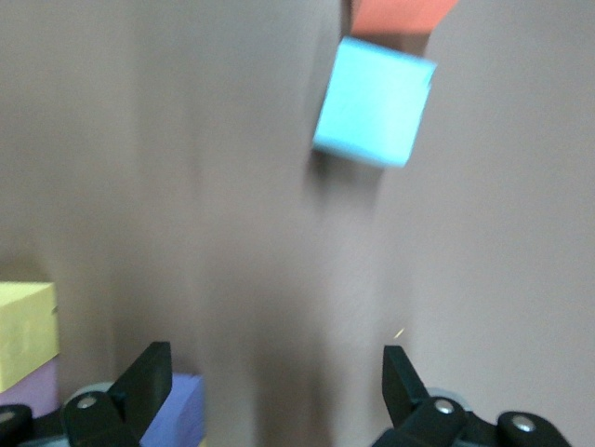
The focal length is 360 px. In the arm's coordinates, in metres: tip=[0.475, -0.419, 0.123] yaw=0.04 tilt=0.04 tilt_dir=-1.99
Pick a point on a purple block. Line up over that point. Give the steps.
Purple block: at (35, 391)
Where the gripper would land: (290, 284)
Gap right in the picture ~ -0.206 m
Gap up in the picture ~ -0.081 m
Picture right, in the arm's axes = (cos(yaw), sin(yaw)) = (cos(0.04), sin(0.04)) = (0.999, 0.040)
Picture up, in the arm's axes = (-sin(yaw), cos(yaw)) = (-0.040, 0.999)
Move = gap right * picture right + gap up * picture up = -0.206 * (0.999, 0.040) + (-0.081) * (-0.040, 0.999) = (-0.203, -0.089) m
Goal = tip + move = (0.475, -0.419) + (-0.203, -0.089) = (0.272, -0.508) m
Length of the move = sqrt((-0.203)**2 + (-0.089)**2) = 0.222 m
Lined up to begin with (within 0.02 m)? 0.222 >= 0.02, so no
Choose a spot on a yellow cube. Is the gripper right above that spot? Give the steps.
Yellow cube: at (28, 303)
Where the gripper would land: (290, 284)
Gap right in the picture ~ -0.198 m
Gap up in the picture ~ -0.005 m
Picture right, in the arm's axes = (cos(yaw), sin(yaw)) = (cos(0.04), sin(0.04)) = (0.999, 0.040)
Picture up, in the arm's axes = (-sin(yaw), cos(yaw)) = (-0.040, 0.999)
Move = gap right * picture right + gap up * picture up = -0.198 * (0.999, 0.040) + (-0.005) * (-0.040, 0.999) = (-0.198, -0.013) m
Goal = tip + move = (0.475, -0.419) + (-0.198, -0.013) = (0.277, -0.432) m
Length of the move = sqrt((-0.198)**2 + (-0.013)**2) = 0.198 m
Lined up (within 0.02 m)? 0.198 >= 0.02, so no
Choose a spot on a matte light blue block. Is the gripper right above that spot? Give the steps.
Matte light blue block: at (378, 84)
Where the gripper would land: (290, 284)
Gap right in the picture ~ 0.058 m
Gap up in the picture ~ 0.140 m
Picture right, in the arm's axes = (cos(yaw), sin(yaw)) = (cos(0.04), sin(0.04)) = (0.999, 0.040)
Picture up, in the arm's axes = (-sin(yaw), cos(yaw)) = (-0.040, 0.999)
Move = gap right * picture right + gap up * picture up = 0.058 * (0.999, 0.040) + 0.140 * (-0.040, 0.999) = (0.052, 0.142) m
Goal = tip + move = (0.475, -0.419) + (0.052, 0.142) = (0.527, -0.277) m
Length of the move = sqrt(0.052**2 + 0.142**2) = 0.151 m
Lined up (within 0.02 m)? 0.151 >= 0.02, so no
